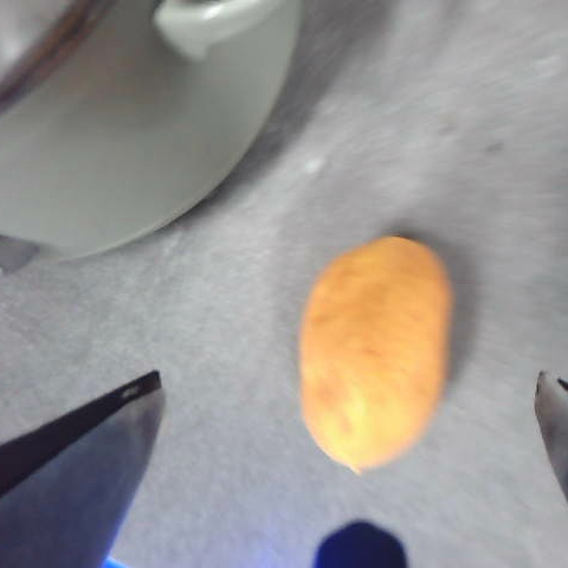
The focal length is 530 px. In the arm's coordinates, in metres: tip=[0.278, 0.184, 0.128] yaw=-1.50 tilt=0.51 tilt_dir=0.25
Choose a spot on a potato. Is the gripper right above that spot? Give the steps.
Potato: at (375, 350)
Where the gripper would land: (368, 375)
Gap right in the picture: about 0.003 m
Gap up in the picture: about 0.009 m
Picture right, in the arm's axes = (cos(yaw), sin(yaw)) = (cos(-1.50), sin(-1.50)) = (0.071, -0.997)
Picture up, in the arm's axes = (-sin(yaw), cos(yaw)) = (0.997, 0.071)
Move = gap right * picture right + gap up * picture up = 0.003 * (0.071, -0.997) + 0.009 * (0.997, 0.071) = (0.009, -0.002) m
Target = tip + move = (0.278, 0.184) + (0.009, -0.002) = (0.287, 0.182) m
Length of the move = sqrt(0.009^2 + (-0.002)^2) = 0.009 m
Lined up (within 0.02 m)? 0.009 < 0.02, so yes
